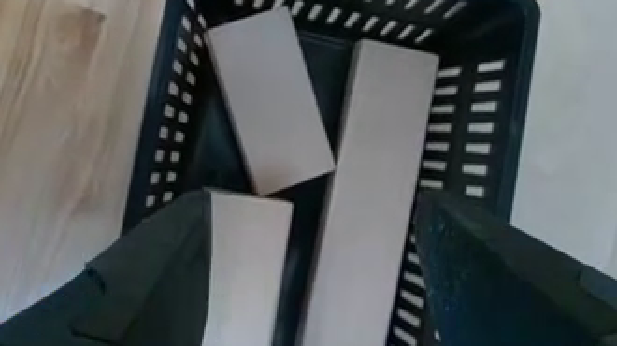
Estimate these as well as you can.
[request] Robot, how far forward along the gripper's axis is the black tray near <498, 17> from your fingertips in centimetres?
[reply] 9.7
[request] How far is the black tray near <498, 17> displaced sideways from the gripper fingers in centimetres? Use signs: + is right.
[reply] 6.4
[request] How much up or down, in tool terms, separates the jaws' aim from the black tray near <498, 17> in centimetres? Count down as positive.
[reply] -1.9
